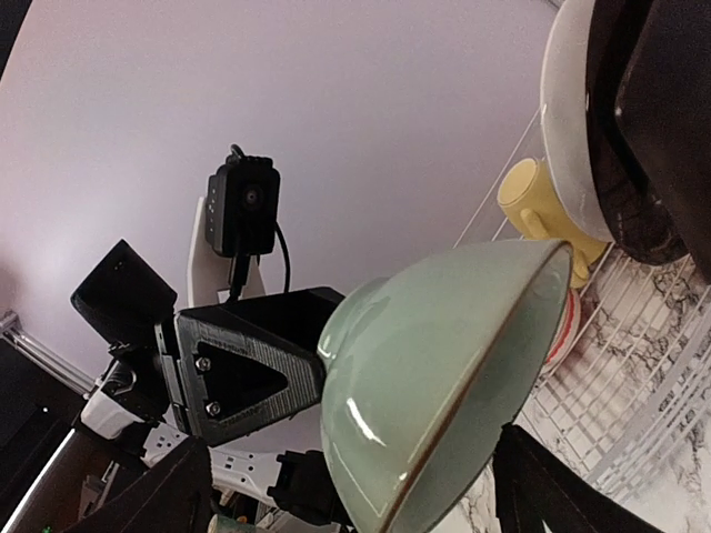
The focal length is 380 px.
Prompt: From where the camera sits, does point (323, 258) lie nearer than the yellow mug located at (534, 201)? Yes or no?
Response: no

Prompt: Roughly how far is point (297, 169) from the yellow mug located at (534, 201) in the actual scene in millimeters? Digits only.
Response: 328

Prompt: Am I right that point (402, 347) is closer to the camera than point (150, 225), or not? Yes or no?
Response: yes

Prompt: Is point (604, 299) out past 700 mm from the camera? Yes or no?
Response: no

